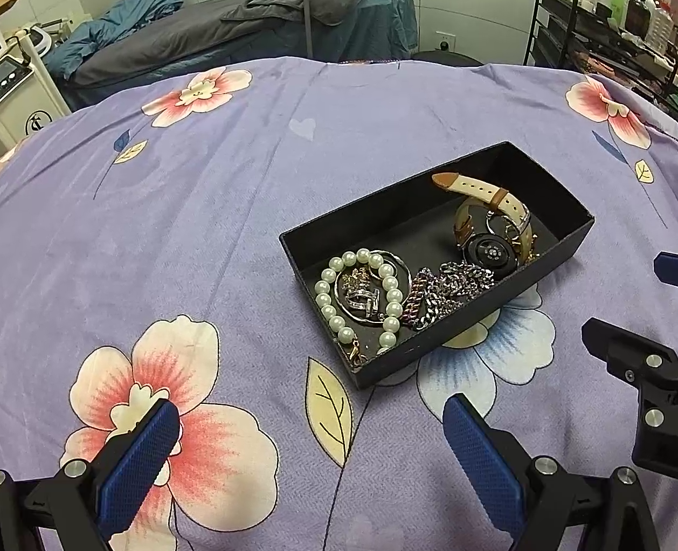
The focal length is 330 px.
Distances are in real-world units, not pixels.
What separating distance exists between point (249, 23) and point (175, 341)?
87.9 cm

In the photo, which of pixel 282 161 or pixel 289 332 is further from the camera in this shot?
pixel 282 161

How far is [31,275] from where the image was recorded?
0.238m

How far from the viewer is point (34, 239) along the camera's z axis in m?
0.270

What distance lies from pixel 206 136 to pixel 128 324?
233mm

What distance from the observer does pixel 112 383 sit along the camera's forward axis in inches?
6.95

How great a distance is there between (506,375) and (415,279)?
83mm

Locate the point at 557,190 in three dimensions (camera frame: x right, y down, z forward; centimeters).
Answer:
(16.1, -6.5, 19.9)

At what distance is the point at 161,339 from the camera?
0.195 meters

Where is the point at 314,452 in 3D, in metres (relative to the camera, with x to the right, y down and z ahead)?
(-0.012, 0.092, 0.155)

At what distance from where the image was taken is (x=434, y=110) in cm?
32.4

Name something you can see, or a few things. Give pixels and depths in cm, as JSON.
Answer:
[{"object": "purple floral bedspread", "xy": [151, 199], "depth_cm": 27.8}]

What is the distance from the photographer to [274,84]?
1.268 ft

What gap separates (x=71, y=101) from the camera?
1.051 metres

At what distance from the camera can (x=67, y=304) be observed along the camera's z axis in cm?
21.4

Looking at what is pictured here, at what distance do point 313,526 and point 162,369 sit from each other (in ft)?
0.435

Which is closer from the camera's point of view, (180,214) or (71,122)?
(180,214)

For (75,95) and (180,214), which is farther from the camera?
(75,95)
